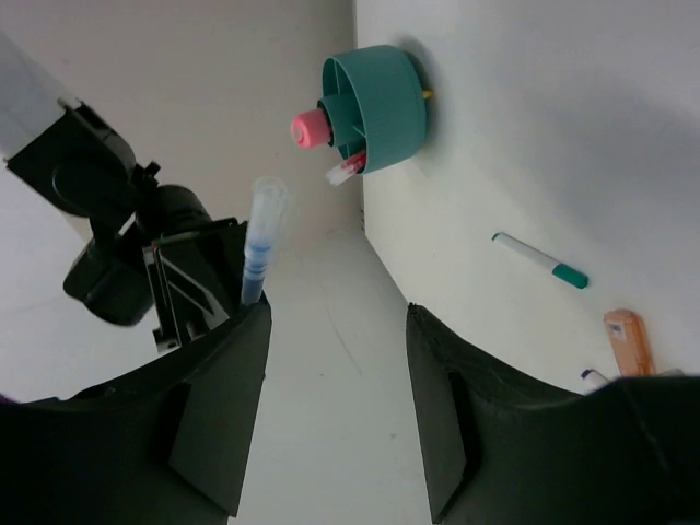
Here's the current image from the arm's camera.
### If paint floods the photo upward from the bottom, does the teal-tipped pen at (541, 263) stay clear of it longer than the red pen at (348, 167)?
No.

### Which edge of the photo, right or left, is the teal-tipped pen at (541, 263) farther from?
Left.

